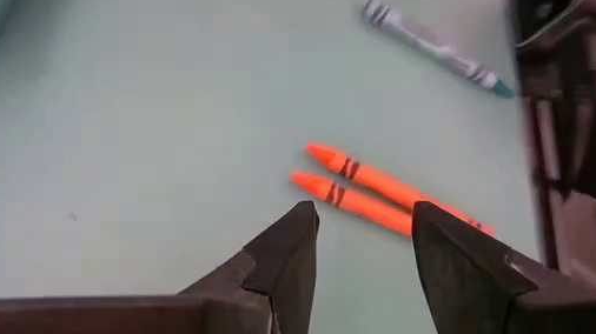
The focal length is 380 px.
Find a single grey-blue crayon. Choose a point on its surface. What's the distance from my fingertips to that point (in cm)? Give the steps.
Where the fingertips would meet: at (364, 220), depth ≈ 11.0 cm
Single grey-blue crayon: at (432, 49), depth ≈ 20.0 cm
Forward = object depth − fingertip depth = 20.0 − 11.0 = 9.0 cm
Right of the fingertips ≈ 4.4 cm
Down from the fingertips ≈ -7.4 cm
Total distance = √(forward² + right² + down²) = √(9.0² + 4.4² + (-7.4)²) = 12.5 cm
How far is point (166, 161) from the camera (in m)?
0.15
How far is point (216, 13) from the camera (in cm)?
18.1
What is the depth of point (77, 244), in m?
0.14
